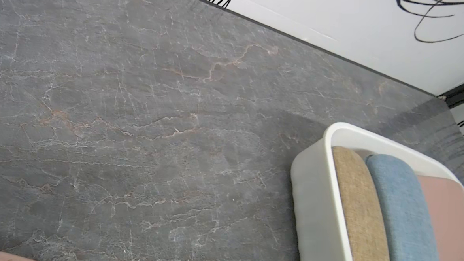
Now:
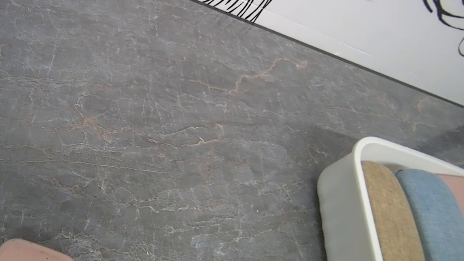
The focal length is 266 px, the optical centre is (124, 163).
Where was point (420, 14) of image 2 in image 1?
[381, 0]
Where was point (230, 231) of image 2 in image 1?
[207, 222]
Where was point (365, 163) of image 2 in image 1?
[336, 148]
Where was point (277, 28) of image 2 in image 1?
[248, 13]
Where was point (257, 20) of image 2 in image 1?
[229, 6]
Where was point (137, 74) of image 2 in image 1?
[108, 63]
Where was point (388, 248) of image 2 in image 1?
[356, 230]
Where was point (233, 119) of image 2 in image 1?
[207, 108]
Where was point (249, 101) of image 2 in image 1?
[222, 89]
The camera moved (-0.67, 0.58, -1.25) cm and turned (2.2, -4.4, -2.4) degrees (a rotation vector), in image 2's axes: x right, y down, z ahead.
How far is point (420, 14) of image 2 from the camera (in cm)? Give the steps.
In image 1: (381, 0)
Lens distortion: small, but non-square pixels can throw off triangulation
Depth ≈ 46.9 cm
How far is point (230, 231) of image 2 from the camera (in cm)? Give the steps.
In image 1: (207, 222)
Lens distortion: small, but non-square pixels can throw off triangulation
Depth ≈ 30.5 cm
